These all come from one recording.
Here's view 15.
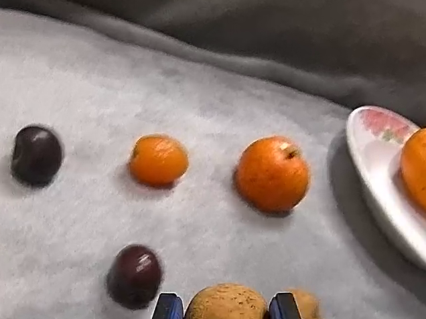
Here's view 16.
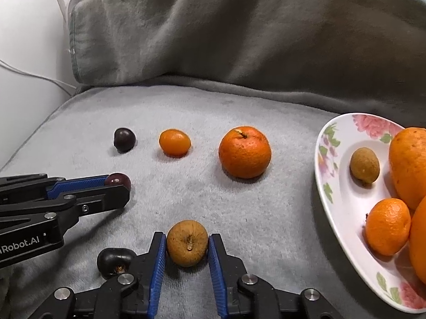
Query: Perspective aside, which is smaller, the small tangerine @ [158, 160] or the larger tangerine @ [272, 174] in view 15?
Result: small tangerine
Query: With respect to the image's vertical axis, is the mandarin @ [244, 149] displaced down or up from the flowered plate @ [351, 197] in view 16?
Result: up
